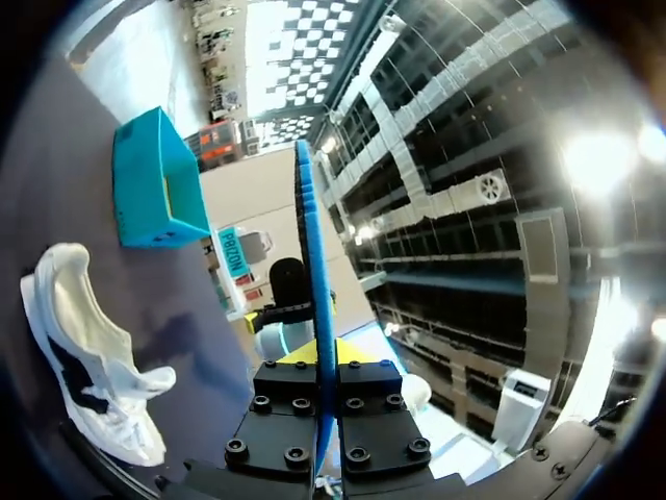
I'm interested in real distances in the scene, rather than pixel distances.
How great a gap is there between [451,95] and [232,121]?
166.18 inches

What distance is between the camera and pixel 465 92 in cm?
263.3

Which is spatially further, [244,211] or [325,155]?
[325,155]

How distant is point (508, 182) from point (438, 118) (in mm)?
2009

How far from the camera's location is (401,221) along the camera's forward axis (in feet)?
18.65

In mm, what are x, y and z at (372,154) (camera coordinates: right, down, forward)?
(1145, -2818, 5654)

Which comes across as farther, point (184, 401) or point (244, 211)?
point (244, 211)

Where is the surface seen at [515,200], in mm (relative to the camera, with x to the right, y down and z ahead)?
(3420, -1014, 2920)

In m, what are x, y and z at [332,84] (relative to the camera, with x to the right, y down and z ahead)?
(0.044, -5.817, 5.879)

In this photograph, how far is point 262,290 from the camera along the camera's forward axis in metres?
2.22

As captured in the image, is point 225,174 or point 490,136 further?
point 490,136

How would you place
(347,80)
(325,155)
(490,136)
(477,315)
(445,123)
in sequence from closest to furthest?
(490,136) → (445,123) → (477,315) → (347,80) → (325,155)

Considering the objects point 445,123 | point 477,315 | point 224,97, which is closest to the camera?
point 445,123

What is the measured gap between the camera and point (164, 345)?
35.8 cm

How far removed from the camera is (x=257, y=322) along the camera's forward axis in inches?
11.10

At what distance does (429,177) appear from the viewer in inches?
176.25

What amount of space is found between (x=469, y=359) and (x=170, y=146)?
6620mm

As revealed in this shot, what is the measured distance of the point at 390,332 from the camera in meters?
7.25

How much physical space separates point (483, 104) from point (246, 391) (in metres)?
4.92

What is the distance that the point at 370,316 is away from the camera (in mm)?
2354

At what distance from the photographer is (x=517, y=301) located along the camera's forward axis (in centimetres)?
324.1

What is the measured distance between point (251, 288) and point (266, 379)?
2164 millimetres

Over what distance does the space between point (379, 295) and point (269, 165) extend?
609.1cm
